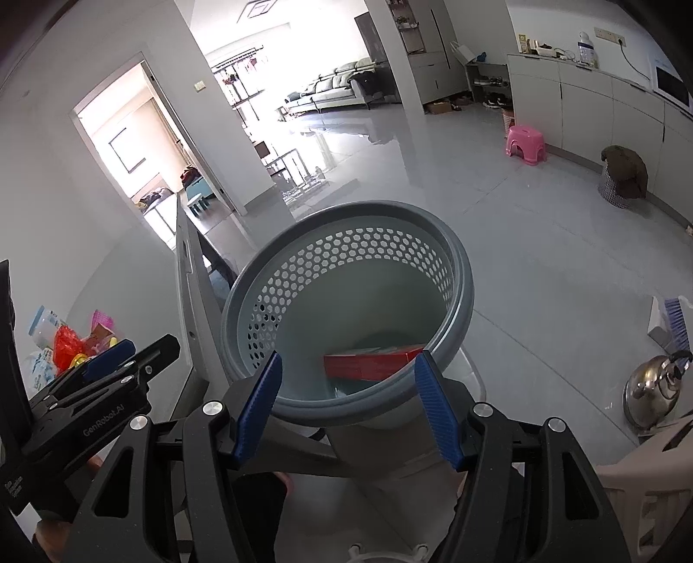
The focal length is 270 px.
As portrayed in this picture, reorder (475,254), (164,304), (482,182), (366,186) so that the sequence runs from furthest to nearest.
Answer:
(366,186), (482,182), (475,254), (164,304)

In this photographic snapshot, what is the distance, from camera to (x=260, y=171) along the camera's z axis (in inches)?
86.53

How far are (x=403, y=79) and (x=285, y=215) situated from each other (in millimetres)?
2438

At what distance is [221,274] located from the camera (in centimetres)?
109.3

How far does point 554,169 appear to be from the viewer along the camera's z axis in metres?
1.315

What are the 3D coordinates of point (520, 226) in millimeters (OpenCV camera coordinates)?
(893, -356, 1133)

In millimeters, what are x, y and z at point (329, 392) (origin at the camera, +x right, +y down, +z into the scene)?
(-28, 151, 397)

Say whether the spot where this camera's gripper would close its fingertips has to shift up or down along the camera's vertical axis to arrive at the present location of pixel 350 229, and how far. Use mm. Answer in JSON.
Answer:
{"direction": "up", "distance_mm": 125}

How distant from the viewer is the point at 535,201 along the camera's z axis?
120.6 centimetres

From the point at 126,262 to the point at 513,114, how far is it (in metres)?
2.775

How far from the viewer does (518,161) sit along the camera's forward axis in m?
1.492

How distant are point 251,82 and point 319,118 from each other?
2433mm

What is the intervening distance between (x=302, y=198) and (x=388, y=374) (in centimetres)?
203.2

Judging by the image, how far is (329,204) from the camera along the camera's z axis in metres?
1.857

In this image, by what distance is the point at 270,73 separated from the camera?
14.833 feet

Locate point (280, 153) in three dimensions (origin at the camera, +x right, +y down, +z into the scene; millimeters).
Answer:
(-962, -2033, 3342)

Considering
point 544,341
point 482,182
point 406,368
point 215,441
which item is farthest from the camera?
point 482,182

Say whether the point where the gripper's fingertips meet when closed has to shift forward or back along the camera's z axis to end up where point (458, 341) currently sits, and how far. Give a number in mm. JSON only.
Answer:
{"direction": "forward", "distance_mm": 54}

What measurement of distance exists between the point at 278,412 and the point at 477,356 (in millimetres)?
856

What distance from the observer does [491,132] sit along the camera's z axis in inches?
75.45

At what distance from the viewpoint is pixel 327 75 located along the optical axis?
14.122 feet

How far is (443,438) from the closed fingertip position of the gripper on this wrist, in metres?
0.064

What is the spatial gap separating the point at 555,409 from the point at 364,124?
3.644 metres

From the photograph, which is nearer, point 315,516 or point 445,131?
point 315,516

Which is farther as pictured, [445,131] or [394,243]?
[445,131]

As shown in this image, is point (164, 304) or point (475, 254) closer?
point (164, 304)

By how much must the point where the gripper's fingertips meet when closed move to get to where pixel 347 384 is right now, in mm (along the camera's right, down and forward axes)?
(-1, 105, 278)
